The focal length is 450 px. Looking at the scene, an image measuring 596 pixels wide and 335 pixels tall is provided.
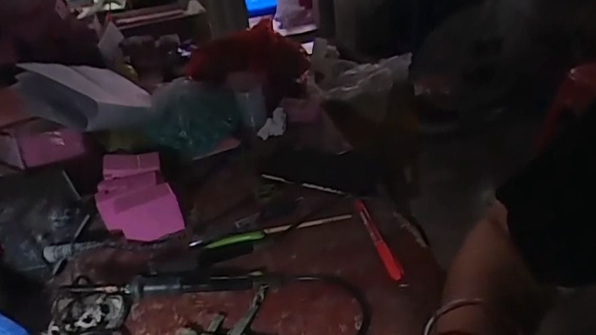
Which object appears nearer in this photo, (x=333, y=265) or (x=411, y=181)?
(x=333, y=265)

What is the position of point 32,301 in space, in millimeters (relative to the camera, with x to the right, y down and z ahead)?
(-283, 143, 480)

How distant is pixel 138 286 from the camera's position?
0.423 m

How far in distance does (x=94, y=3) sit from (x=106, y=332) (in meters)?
2.393

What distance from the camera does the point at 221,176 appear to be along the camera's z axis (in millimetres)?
649

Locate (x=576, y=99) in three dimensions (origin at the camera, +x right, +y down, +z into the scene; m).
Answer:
(0.916, -0.224, 1.494)

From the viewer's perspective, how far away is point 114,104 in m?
0.690

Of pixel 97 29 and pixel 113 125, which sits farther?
pixel 97 29

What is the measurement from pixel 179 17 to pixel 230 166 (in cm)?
178.6

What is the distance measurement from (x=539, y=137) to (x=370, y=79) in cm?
84.2

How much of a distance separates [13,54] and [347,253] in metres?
0.748

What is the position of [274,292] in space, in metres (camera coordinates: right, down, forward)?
(-0.023, 0.123, 0.444)

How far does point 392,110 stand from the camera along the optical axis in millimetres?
1001

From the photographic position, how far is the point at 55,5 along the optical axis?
84.5 centimetres

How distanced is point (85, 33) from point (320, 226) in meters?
0.666

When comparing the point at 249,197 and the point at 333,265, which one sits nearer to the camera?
the point at 333,265

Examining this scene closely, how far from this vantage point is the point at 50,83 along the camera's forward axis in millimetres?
647

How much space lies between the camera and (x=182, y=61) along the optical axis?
104.4cm

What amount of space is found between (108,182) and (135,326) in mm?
212

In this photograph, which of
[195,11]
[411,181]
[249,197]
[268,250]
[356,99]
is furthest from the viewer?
[195,11]

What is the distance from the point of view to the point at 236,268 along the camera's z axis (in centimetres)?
47.4

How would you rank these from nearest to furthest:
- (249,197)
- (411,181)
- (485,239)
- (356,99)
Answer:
(485,239)
(249,197)
(356,99)
(411,181)

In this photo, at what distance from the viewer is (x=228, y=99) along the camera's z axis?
76.4 centimetres
